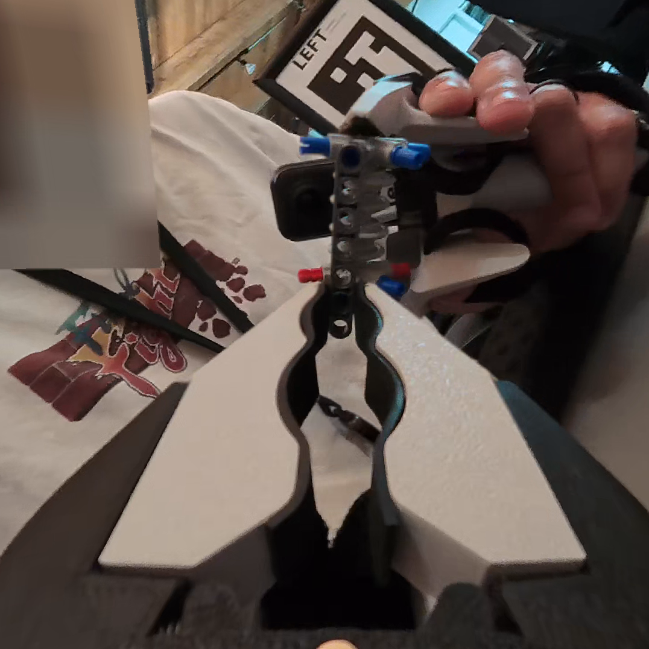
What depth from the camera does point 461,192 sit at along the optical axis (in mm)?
216

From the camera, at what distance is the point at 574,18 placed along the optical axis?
3.730 ft

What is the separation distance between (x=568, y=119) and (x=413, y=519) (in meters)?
0.186

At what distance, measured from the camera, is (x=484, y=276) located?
7.38 inches

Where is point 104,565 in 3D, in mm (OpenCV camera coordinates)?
(-29, 32, 64)

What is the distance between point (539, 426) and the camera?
8.2 centimetres

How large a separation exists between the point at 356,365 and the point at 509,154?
189 millimetres

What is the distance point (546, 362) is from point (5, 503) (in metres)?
0.299

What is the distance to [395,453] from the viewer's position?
0.078 meters

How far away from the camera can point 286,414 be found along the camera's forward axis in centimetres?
8.8

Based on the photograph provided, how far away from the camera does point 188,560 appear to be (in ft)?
0.210

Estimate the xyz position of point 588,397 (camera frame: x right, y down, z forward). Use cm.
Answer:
(12.4, 3.5, 21.9)

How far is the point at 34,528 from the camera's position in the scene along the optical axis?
0.227 feet

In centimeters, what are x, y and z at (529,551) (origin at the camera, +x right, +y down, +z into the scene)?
(2.8, 3.1, 6.3)

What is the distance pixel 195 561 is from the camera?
0.064 metres
